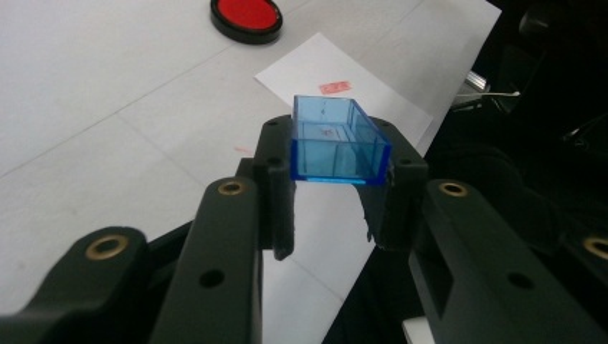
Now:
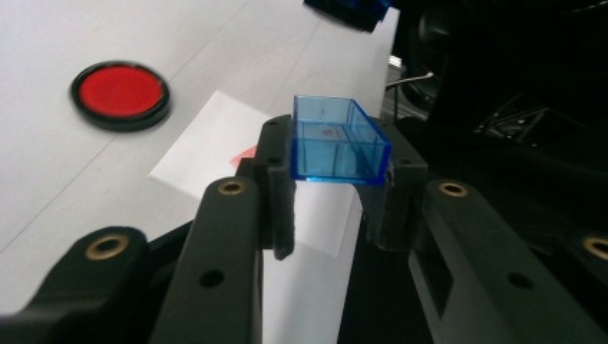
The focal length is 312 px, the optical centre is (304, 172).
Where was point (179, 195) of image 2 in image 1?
[274, 97]
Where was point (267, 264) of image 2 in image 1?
hidden
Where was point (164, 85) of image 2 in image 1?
[279, 14]
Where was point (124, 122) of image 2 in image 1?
[245, 32]
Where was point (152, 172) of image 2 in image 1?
[257, 75]
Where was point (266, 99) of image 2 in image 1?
[357, 50]
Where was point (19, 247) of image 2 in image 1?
[158, 94]
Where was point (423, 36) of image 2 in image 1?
[522, 28]
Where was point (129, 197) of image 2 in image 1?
[237, 87]
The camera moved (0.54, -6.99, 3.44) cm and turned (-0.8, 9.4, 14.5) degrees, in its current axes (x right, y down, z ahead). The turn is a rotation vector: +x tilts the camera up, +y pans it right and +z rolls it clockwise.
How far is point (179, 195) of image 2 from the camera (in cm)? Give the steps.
In image 1: (274, 97)
Lens distortion: small
Without the rotation = (274, 97) rotated by (0.8, -9.4, -14.5) degrees = (202, 107)
Shift in y = 107 - 195 = -88 px
Pixels from centre = 107 - 172 = -65 px
Depth = (focal length * move down - pixels from centre * move ahead) / shift = (312 * (-6.99) - (-65) * 3.44) / (-88) = (-2180.88 - (-223.6)) / (-88) = -1957.28 / (-88) = 22.2 cm
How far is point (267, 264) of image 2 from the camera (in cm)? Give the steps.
In image 1: hidden, so can't triangulate
Depth by eye ≈ 21.3 cm
